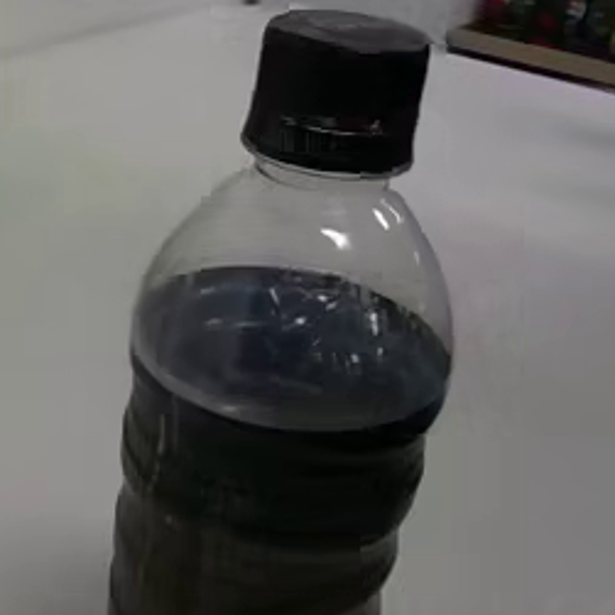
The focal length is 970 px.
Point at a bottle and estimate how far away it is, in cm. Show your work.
Location: (278, 461)
Opposite edges: (132, 389), (437, 416)
Span in the image = √((437 − 132)² + (416 − 389)²) = 306 px
Real span ≈ 6.3 cm
Distance from the camera = focal length × real span / span in the image = 970 × 6.3 / 306 = 20.0 cm
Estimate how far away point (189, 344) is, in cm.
18.5
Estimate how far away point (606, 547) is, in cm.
34.4
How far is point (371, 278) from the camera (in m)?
0.181
